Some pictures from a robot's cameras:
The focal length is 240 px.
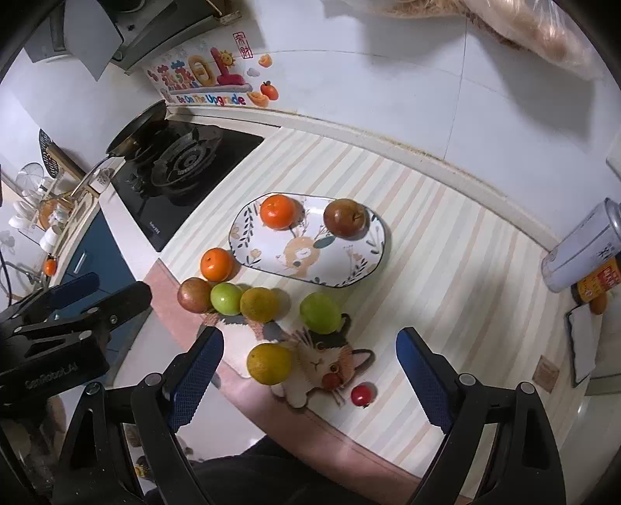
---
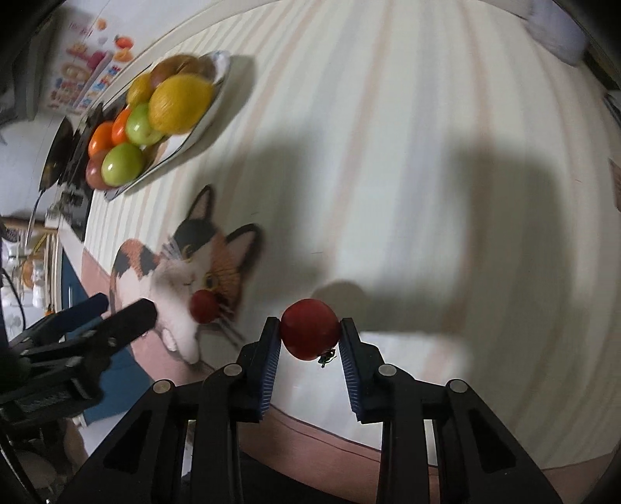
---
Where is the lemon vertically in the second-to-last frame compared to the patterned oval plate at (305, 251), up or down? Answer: Down
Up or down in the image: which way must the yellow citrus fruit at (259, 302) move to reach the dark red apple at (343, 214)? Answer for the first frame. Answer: Up
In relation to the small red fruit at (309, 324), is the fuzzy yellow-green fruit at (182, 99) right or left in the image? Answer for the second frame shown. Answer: Left
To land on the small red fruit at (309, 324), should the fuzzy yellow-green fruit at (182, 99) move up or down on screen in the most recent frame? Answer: Down
